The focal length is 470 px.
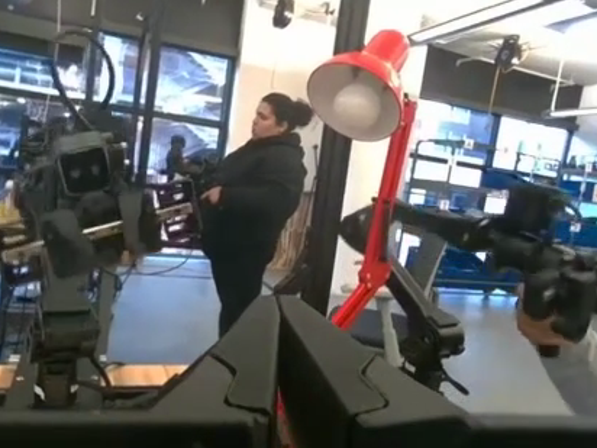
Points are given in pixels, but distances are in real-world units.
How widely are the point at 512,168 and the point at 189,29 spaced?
3.708 m

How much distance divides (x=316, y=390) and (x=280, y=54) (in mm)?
4550

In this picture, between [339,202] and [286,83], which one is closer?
[339,202]

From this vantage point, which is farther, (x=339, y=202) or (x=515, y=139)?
(x=515, y=139)

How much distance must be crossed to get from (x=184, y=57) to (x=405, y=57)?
4.025 metres

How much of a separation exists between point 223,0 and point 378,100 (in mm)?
4283

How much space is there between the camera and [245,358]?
7.2 cm

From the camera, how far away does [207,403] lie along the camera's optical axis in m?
0.058

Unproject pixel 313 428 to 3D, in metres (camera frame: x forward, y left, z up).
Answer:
(0.078, -0.002, -0.034)

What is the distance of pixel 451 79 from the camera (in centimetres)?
521.7

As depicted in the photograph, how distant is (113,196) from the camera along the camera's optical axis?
41.4cm

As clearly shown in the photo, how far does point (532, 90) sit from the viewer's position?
5.411 m

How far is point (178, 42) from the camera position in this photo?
13.812ft

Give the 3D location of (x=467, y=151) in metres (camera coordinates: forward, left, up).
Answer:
(5.322, -1.802, 0.783)

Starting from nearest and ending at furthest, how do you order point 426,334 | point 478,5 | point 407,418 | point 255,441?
point 255,441
point 407,418
point 426,334
point 478,5

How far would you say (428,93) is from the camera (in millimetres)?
5166

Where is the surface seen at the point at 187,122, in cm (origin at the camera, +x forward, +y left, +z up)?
(429.0, 103.9, 94.5)

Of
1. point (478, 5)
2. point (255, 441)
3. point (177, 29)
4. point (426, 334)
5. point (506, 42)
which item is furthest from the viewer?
point (506, 42)

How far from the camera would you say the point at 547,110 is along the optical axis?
214.91 inches

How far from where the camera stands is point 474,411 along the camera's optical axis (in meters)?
2.753

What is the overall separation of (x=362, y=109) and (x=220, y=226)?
1397mm

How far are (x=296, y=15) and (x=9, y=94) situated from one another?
2612 mm
